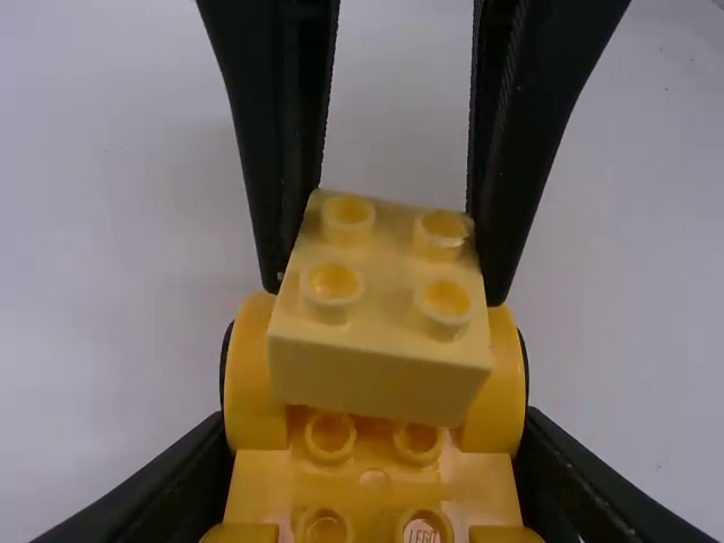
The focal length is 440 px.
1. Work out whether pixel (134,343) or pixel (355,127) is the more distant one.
pixel (355,127)
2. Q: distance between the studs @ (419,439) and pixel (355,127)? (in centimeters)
13.3 cm
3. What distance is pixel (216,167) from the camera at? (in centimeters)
15.6 cm
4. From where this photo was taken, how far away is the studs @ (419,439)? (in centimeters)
7.9 cm
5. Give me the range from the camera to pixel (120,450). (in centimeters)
9.8 cm
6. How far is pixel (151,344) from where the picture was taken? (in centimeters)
11.4 cm
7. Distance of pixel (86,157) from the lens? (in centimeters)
15.6 cm
